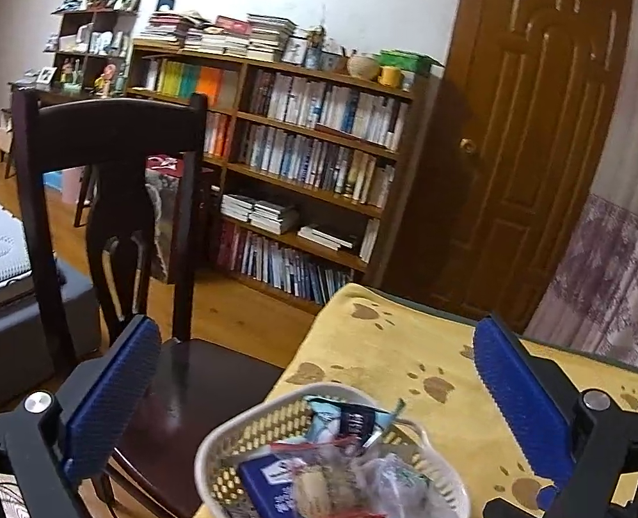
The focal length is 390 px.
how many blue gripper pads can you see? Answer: two blue pads
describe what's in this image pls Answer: A gripper with blue pads is over a yellow paw-print tablecloth with a basket of packaged items on it, with a dark wooden chair, a full bookcase and a brown door behind.
Give the 3D distance separating point <526, 374> and the spot located at <114, 200>. [meters] Answer: ~0.65 metres
What is the distance between the camera and point <610, 204> in meters? Answer: ~1.21 metres
Point <475, 204> is how far from the camera in meters? Answer: ~1.72 metres
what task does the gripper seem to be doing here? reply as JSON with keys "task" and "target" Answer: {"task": "probably reaching toward the basket to pick or place an item", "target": "basket of packaged items on the table"}
